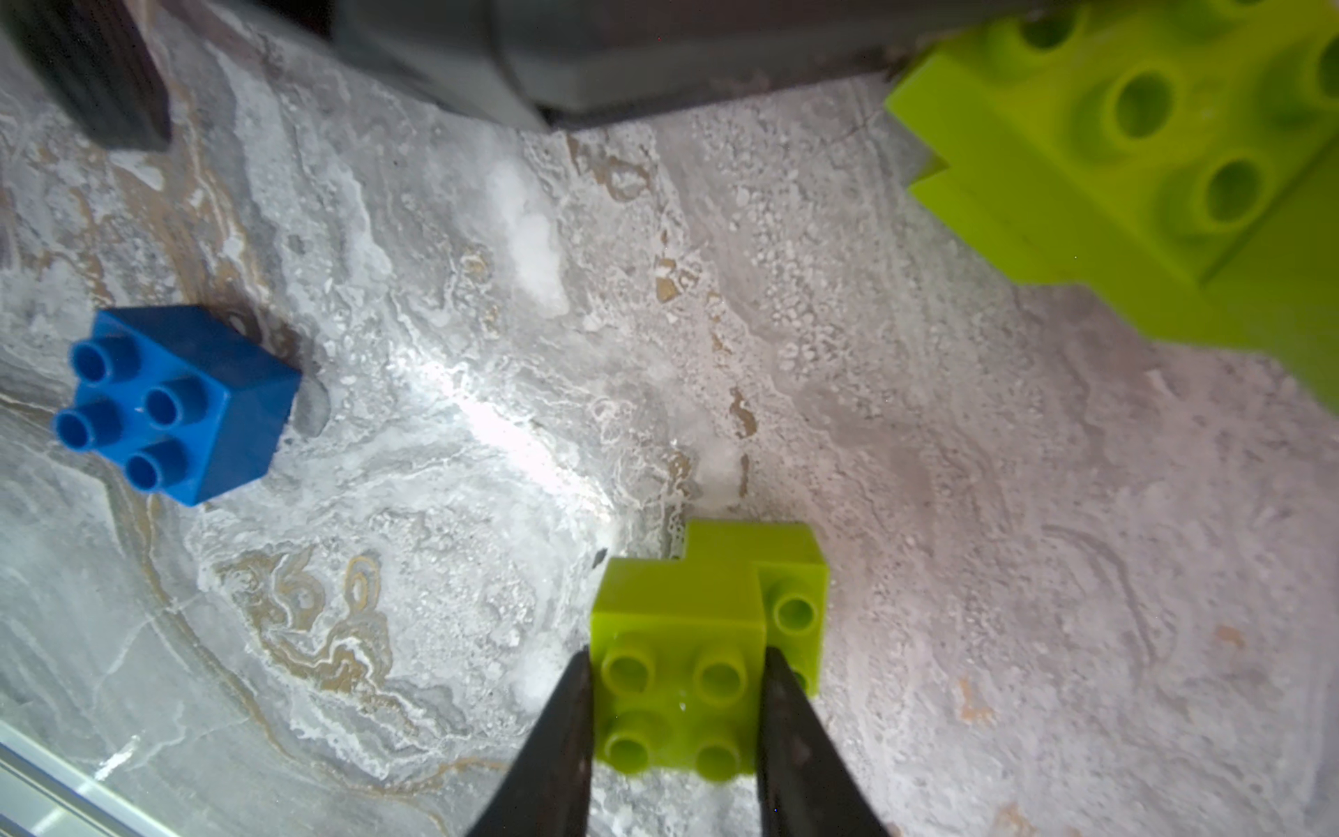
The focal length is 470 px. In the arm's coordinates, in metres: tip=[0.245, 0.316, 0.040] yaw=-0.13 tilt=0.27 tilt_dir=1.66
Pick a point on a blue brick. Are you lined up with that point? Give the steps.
Blue brick: at (183, 396)
Where the gripper would land: (672, 677)
Offset right in the picture ≈ -0.104 m
Offset up in the picture ≈ 0.051 m
Picture right, in the arm's axes = (cos(yaw), sin(yaw)) = (cos(-0.13), sin(-0.13)) = (0.992, -0.130)
Picture up, in the arm's axes = (-sin(yaw), cos(yaw)) = (0.130, 0.992)
Move = offset right * picture right + offset up * picture up = -0.104 * (0.992, -0.130) + 0.051 * (0.130, 0.992) = (-0.097, 0.064) m
New position = tip + move = (0.245, 0.316) + (-0.097, 0.064) = (0.148, 0.380) m
Length of the move = sqrt((-0.097)^2 + 0.064^2) = 0.116 m
Lined up (within 0.02 m)? 0.116 >= 0.02, so no
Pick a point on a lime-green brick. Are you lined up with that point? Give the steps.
Lime-green brick: at (685, 620)
Where the gripper would land: (672, 677)
Offset right in the picture ≈ 0.003 m
Offset up in the picture ≈ 0.018 m
Picture right, in the arm's axes = (cos(yaw), sin(yaw)) = (cos(-0.13), sin(-0.13)) = (0.992, -0.130)
Picture up, in the arm's axes = (-sin(yaw), cos(yaw)) = (0.130, 0.992)
Move = offset right * picture right + offset up * picture up = 0.003 * (0.992, -0.130) + 0.018 * (0.130, 0.992) = (0.005, 0.017) m
New position = tip + move = (0.245, 0.316) + (0.005, 0.017) = (0.250, 0.333) m
Length of the move = sqrt(0.005^2 + 0.017^2) = 0.018 m
Lined up (within 0.02 m)? 0.018 < 0.02, so yes
